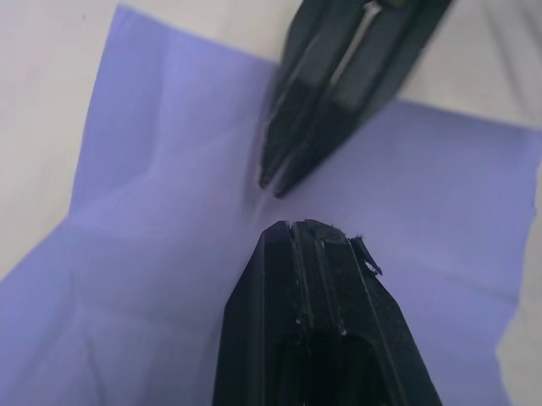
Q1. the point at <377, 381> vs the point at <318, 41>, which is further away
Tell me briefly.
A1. My answer is the point at <318, 41>.

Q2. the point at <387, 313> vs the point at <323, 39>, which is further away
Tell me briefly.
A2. My answer is the point at <323, 39>.

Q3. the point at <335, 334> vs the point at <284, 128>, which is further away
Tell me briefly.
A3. My answer is the point at <284, 128>.

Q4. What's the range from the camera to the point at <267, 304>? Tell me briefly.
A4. Close to 5.8 cm.

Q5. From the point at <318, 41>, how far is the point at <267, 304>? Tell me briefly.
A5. About 6.7 cm, straight-line.

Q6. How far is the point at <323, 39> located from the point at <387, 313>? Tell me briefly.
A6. 6.7 cm or so.

